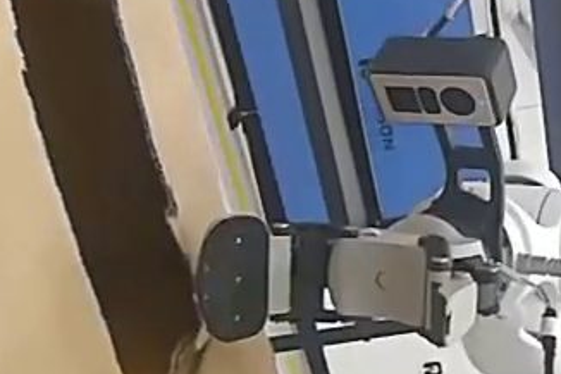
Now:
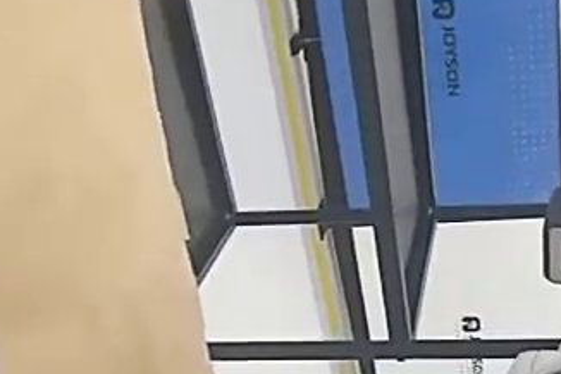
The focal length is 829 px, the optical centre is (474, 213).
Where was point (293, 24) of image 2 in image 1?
[229, 100]
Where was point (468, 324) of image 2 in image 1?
[434, 369]
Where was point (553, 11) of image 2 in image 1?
hidden
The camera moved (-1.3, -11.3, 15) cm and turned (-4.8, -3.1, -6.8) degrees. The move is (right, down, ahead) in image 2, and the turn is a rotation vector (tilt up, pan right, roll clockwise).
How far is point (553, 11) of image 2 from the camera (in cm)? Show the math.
Same point in image 1: hidden, so can't triangulate
Estimated depth ≈ 303.3 cm
